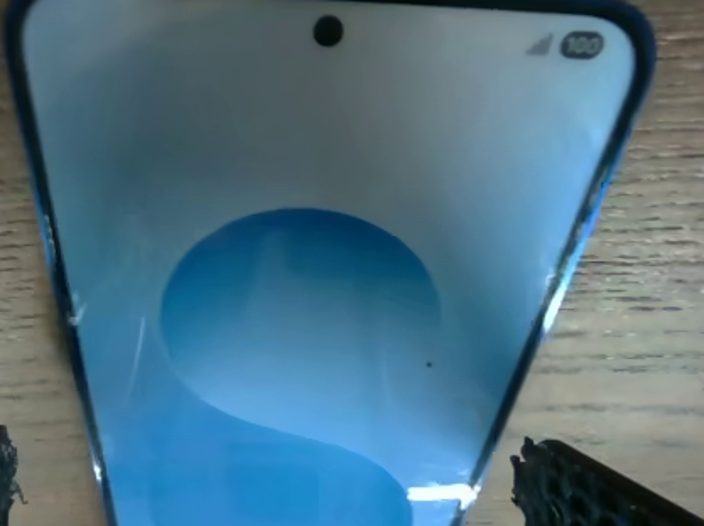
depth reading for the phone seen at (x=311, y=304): 8 cm
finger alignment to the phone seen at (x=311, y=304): 1 cm right and 3 cm up
